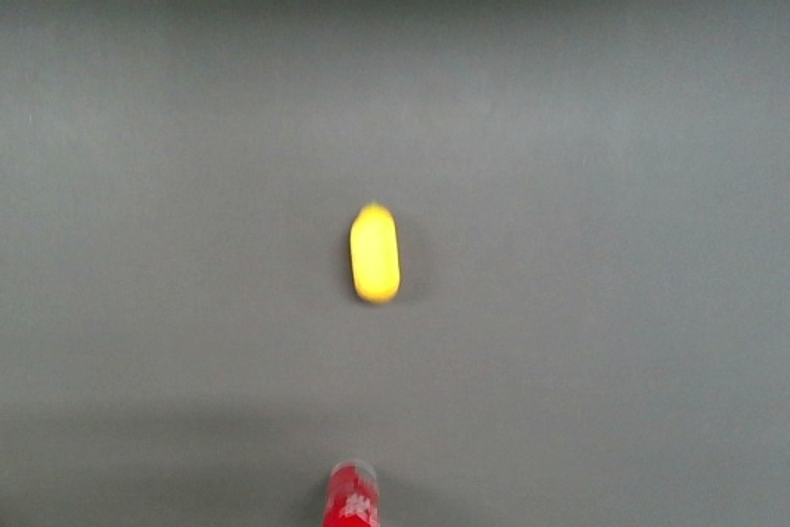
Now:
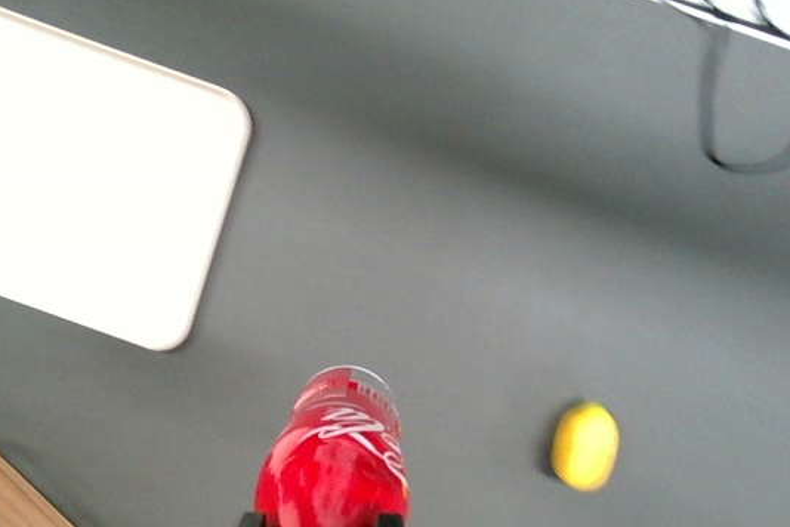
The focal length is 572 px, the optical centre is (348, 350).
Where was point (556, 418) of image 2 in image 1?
[345, 238]
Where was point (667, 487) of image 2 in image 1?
[489, 272]
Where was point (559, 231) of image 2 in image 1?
[271, 43]
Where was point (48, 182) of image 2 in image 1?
out of view
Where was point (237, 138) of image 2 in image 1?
out of view
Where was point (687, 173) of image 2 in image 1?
out of view
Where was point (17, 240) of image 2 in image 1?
out of view
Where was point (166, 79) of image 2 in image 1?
out of view
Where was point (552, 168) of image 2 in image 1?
out of view
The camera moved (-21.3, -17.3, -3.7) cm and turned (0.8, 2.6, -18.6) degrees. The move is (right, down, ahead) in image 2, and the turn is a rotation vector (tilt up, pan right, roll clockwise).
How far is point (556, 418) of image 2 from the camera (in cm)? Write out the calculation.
Match in image 1: (345, 238)
Lens distortion: small
With the camera's turn undone = (345, 238) rotated by (-0.8, -2.6, 18.6) degrees = (354, 247)
Parallax in x = 354 - 556 = -202 px
Pixels from centre = 354 - 348 = 6 px
Depth = (focal length * move right - pixels from centre * move ahead) / parallax = (572 * (-21.3) - 6 * (-3.7)) / (-202) = (-12183.6 - (-22.2)) / (-202) = -12161.4 / (-202) = 60.2 cm
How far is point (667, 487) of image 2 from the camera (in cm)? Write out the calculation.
Match in image 1: (489, 272)
Lens distortion: small
With the camera's turn undone = (489, 272) rotated by (-0.8, -2.6, 18.6) degrees = (478, 325)
Parallax in x = 478 - 667 = -189 px
Pixels from centre = 478 - 348 = 130 px
Depth = (focal length * move right - pixels from centre * move ahead) / parallax = (572 * (-21.3) - 130 * (-3.7)) / (-189) = (-12183.6 - (-481)) / (-189) = -11702.6 / (-189) = 61.9 cm
